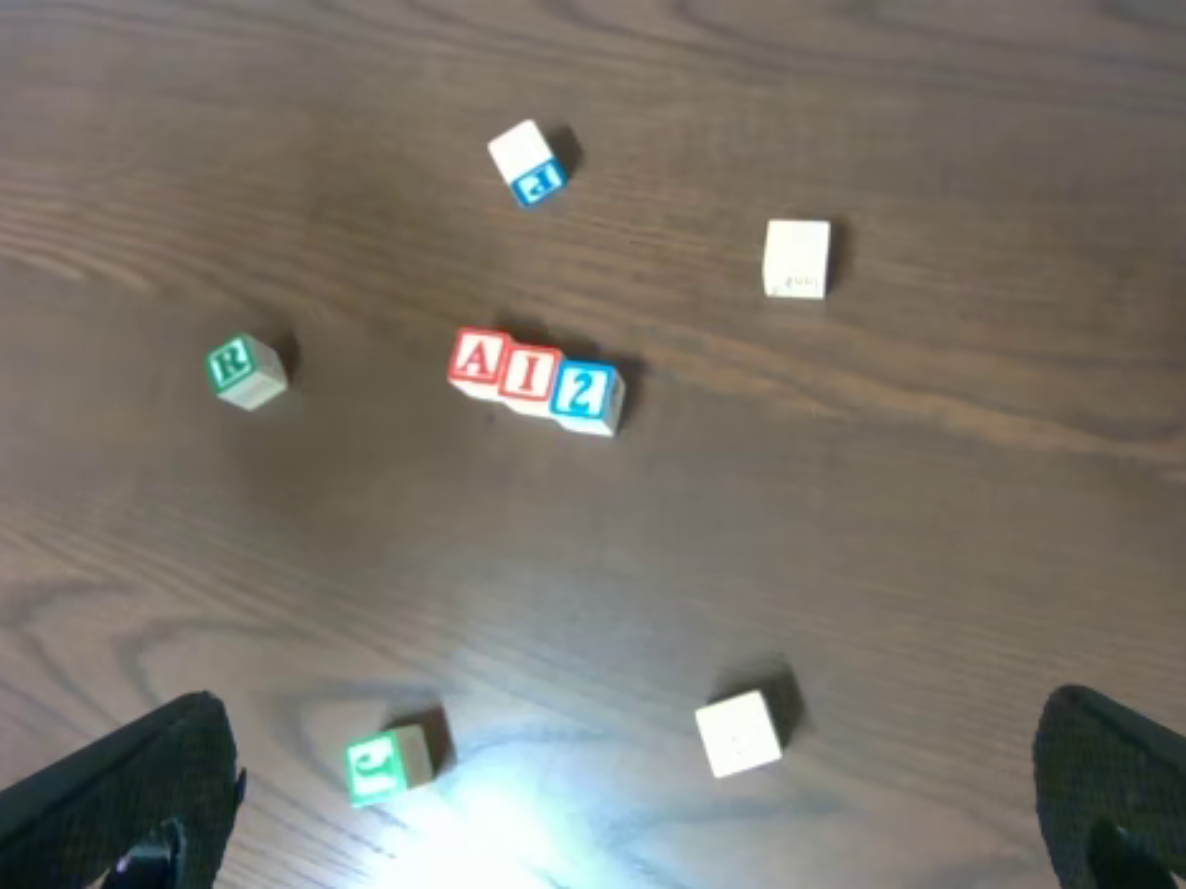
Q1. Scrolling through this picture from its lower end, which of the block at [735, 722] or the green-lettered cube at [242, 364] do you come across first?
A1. the block

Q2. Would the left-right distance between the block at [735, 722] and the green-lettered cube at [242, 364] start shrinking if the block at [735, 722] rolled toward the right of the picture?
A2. no

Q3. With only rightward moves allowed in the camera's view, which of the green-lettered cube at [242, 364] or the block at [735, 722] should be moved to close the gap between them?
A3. the green-lettered cube

